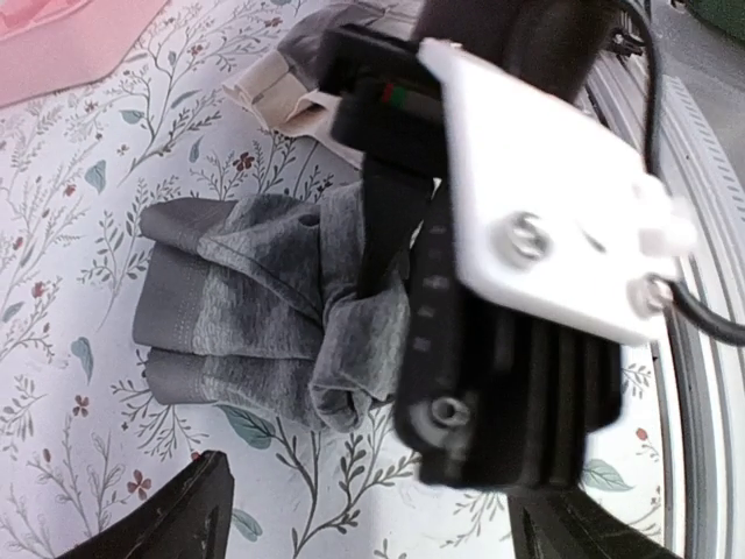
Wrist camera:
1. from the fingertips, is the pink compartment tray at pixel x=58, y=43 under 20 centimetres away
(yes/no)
No.
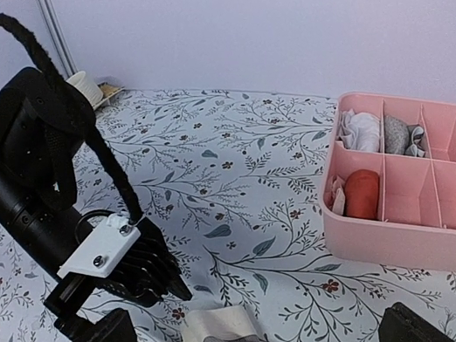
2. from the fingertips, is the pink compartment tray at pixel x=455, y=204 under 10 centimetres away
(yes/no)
No.
